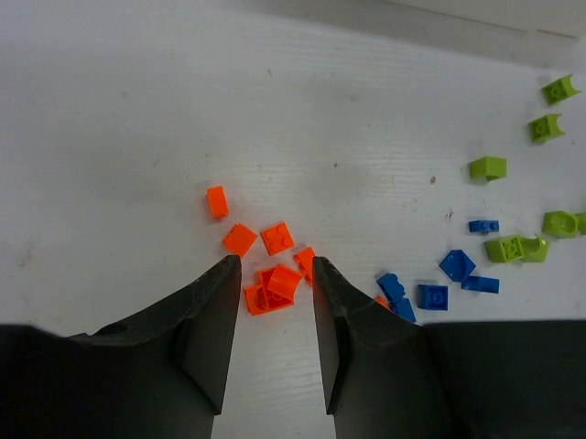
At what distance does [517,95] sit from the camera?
0.271m

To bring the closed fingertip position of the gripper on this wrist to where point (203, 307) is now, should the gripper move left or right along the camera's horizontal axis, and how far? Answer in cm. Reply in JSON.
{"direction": "left", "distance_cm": 1.7}

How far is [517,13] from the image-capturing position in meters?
0.257

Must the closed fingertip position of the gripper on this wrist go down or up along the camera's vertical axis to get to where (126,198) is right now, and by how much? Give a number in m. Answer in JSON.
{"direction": "up", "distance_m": 0.031}

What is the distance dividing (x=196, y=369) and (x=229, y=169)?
0.154 meters

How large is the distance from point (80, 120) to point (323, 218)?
0.153 m

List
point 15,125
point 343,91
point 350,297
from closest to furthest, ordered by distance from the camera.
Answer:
point 350,297, point 15,125, point 343,91

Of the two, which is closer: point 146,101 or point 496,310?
point 146,101

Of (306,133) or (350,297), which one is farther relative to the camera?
(306,133)

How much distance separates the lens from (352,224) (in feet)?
0.757

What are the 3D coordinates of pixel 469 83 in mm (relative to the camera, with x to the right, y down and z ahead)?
(129, -104, 262)

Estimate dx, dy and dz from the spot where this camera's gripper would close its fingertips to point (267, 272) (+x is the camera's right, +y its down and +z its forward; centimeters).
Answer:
(-1.0, 1.1, 5.5)

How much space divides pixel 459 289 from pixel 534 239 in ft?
0.212

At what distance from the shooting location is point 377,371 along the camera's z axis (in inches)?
1.98

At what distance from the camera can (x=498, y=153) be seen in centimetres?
26.1

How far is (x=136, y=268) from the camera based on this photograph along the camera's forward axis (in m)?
0.200

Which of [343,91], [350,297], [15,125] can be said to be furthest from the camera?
[343,91]

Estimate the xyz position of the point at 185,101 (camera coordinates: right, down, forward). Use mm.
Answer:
(-67, -75, 217)

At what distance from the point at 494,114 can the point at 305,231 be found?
17.2 centimetres

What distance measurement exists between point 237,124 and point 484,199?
0.180 m

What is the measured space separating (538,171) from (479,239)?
0.076 meters

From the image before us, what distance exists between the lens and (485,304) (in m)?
0.245

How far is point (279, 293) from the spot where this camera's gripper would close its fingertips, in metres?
0.052

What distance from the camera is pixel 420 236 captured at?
0.240 metres

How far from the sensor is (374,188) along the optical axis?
0.776ft

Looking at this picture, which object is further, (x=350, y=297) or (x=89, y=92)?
(x=89, y=92)

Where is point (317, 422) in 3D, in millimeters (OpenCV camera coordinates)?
(13, 118, 212)
